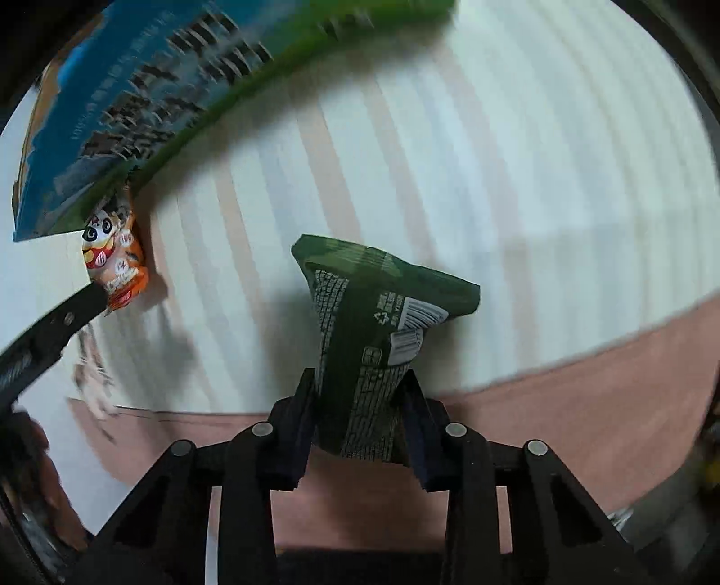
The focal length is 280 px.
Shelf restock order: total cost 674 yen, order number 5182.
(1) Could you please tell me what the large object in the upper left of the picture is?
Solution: A blue and green box
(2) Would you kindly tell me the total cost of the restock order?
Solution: 674 yen
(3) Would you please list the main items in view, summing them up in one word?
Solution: Packages
(4) Depth reading at the dark green snack bag @ column 373, row 324? (Unit: metres)
Solution: 0.092m
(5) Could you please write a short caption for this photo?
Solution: A black gripper holds a dark green packet over a striped cloth.
